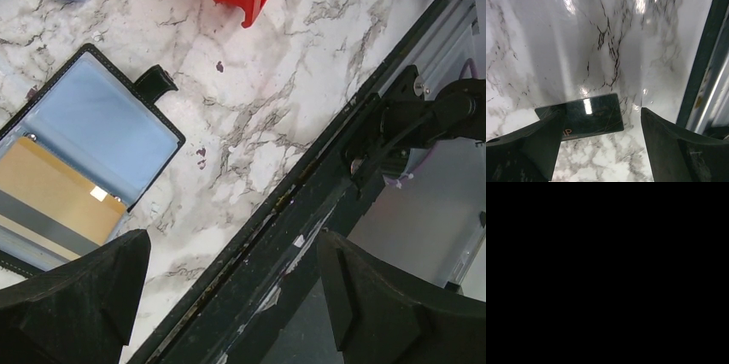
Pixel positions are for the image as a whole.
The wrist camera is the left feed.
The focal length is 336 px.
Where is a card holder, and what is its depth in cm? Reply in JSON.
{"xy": [155, 81], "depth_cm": 25.0}
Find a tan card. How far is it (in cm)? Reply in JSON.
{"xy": [44, 192], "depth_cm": 22.2}
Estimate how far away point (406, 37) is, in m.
0.48
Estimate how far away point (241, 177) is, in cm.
34.4
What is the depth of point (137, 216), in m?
0.28
